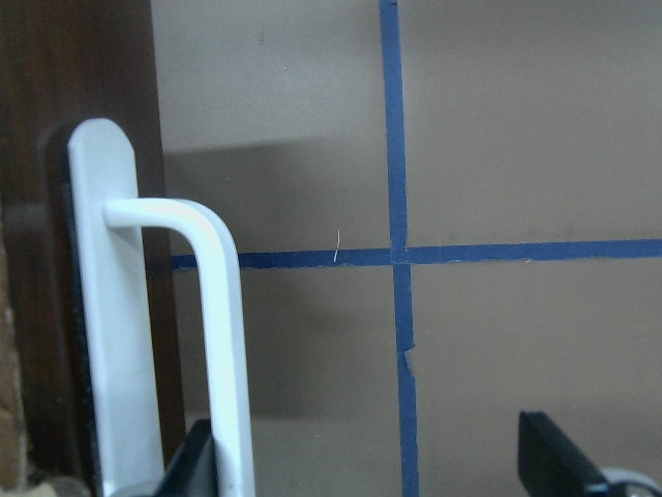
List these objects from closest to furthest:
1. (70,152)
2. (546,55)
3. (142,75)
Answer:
1. (70,152)
2. (142,75)
3. (546,55)

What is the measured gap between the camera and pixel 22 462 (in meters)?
0.120

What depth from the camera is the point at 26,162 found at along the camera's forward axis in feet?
0.394

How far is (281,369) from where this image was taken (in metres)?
0.288

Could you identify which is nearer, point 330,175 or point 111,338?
point 111,338

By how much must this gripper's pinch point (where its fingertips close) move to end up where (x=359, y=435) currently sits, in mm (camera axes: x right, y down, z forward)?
(3, 53, 125)

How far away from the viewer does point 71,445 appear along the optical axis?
126 mm

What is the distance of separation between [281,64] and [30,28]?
166 millimetres

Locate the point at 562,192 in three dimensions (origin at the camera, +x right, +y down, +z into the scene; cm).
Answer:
(12.3, -2.9, 26.0)

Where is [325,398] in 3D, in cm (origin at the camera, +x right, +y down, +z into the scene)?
(-0.7, 9.1, 28.6)

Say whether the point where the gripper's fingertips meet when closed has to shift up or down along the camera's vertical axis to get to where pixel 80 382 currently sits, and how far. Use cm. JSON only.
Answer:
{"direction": "up", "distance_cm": 2.3}

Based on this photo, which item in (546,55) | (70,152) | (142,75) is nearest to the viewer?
(70,152)

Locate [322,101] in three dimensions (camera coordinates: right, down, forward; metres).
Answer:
(-0.008, -0.082, 0.273)

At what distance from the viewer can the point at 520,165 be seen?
26.1 cm

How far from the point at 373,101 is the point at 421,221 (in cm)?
7.2

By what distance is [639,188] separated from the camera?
25.4 centimetres

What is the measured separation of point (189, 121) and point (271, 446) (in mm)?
203

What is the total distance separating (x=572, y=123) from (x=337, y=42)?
136 millimetres

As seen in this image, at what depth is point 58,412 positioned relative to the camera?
12.4cm

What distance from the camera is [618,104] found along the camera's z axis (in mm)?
252

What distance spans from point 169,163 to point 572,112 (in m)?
0.231

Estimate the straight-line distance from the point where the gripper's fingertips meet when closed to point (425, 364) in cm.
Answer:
12.4

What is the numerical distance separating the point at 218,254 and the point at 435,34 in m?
0.198

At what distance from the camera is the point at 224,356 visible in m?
0.129

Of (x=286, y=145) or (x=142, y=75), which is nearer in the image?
(x=142, y=75)

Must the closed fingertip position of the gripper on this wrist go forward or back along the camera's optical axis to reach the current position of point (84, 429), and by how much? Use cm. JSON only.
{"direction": "back", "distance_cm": 3.0}
